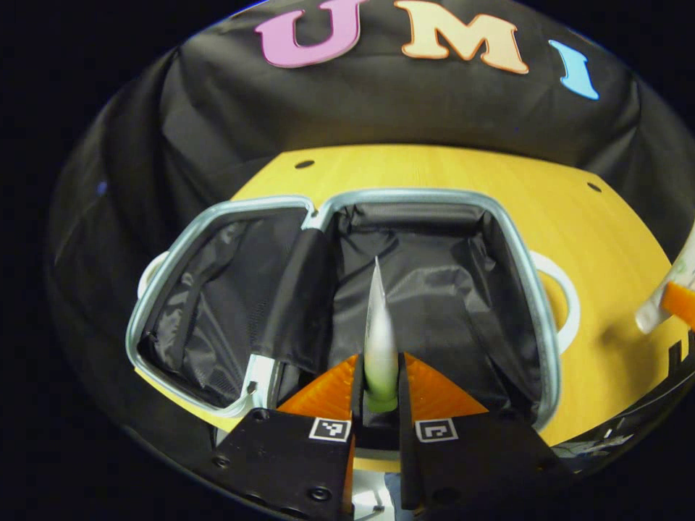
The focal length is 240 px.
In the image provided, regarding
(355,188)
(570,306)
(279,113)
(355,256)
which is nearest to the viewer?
(570,306)

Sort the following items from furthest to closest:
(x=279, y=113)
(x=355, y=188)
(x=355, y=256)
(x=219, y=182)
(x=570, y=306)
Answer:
(x=219, y=182) > (x=279, y=113) > (x=355, y=188) > (x=355, y=256) > (x=570, y=306)

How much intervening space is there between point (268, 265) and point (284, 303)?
0.325 feet

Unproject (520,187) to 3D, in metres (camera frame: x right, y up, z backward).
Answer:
(0.363, 0.184, -0.371)

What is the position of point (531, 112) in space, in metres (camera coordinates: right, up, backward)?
(0.462, 0.466, -0.340)

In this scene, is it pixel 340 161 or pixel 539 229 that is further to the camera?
pixel 340 161

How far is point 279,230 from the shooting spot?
303 millimetres

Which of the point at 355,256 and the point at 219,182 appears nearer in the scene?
the point at 355,256

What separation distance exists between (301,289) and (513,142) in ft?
2.288

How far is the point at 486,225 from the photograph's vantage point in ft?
0.787

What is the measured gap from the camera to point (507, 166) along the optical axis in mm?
440

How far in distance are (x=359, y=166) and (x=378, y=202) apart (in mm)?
277

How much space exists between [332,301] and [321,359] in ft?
0.227

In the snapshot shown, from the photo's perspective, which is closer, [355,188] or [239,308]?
[239,308]

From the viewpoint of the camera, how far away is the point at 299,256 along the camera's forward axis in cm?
21.7

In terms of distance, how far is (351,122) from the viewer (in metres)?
0.538

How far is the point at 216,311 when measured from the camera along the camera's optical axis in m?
0.220

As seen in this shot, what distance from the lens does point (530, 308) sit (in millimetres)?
141

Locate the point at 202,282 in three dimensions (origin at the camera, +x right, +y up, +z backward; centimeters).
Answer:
(-18.9, -3.0, -25.6)

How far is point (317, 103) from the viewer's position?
489mm

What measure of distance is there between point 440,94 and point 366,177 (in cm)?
33.9

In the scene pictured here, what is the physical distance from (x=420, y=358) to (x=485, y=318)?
79 mm

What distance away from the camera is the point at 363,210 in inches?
11.28
